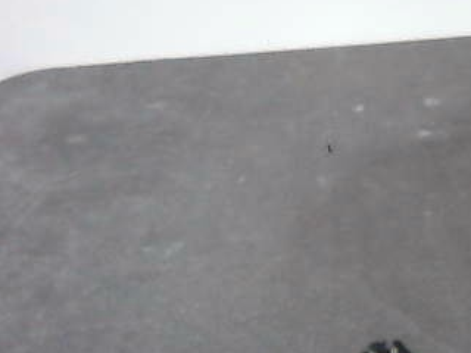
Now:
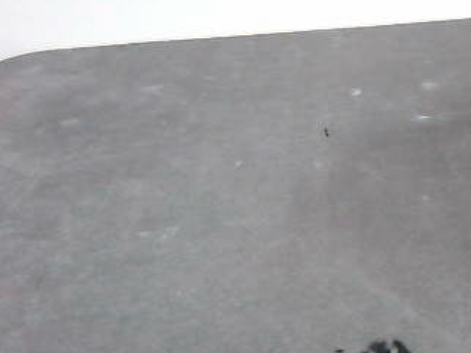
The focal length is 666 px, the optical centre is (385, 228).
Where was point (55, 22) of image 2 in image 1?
[61, 40]
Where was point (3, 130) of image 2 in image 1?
[9, 146]
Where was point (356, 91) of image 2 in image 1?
[359, 108]
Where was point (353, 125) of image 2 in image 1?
[356, 142]
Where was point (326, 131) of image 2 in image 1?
[329, 147]
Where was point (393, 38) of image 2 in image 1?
[395, 56]
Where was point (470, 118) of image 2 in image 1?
out of view
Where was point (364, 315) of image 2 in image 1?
[367, 331]
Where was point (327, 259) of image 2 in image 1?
[330, 275]
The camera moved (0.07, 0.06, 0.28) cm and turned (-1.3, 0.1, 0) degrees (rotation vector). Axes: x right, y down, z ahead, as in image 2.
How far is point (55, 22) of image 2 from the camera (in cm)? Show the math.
In image 1: (61, 40)
Lens distortion: small
With the camera's turn undone = (61, 40) rotated by (1.3, -0.1, 0) degrees = (57, 23)
Shift in x = 57 - 55 = 2 px, too small to triangulate
Estimated depth ~ 73.3 cm
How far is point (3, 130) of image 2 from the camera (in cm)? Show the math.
In image 1: (9, 146)
Lens distortion: small
With the camera's turn undone = (9, 146) rotated by (1.3, -0.1, 0) degrees = (6, 131)
Shift in x = 6 - 3 = 3 px, too small to triangulate
Estimated depth ~ 55.8 cm
